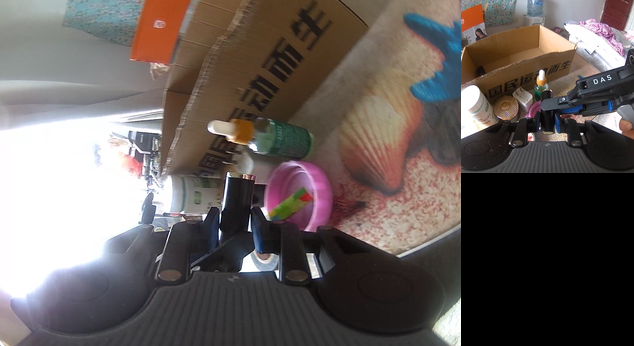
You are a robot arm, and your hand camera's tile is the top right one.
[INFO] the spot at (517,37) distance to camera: 14 inches.
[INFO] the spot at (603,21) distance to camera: 83 inches.
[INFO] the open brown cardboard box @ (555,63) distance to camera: 10 inches.
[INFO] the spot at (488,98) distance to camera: 8 inches.
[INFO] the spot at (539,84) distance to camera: 8 inches.
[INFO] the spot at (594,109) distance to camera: 6 inches.
